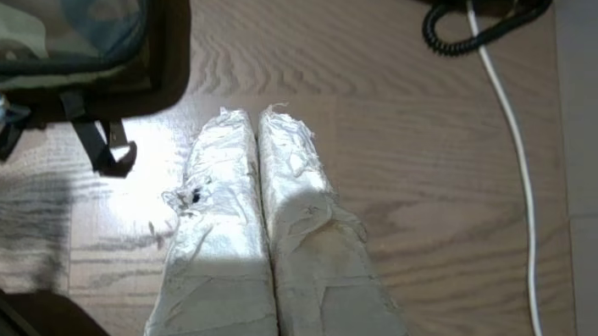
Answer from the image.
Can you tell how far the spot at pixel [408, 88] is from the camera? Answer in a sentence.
From the lens, the spot at pixel [408, 88] is about 69.6 cm away.
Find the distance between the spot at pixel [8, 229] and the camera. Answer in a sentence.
The spot at pixel [8, 229] lies at roughly 61.4 cm from the camera.
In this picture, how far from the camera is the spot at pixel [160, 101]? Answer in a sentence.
Along the camera's viewing axis, the spot at pixel [160, 101] is 65.5 cm out.
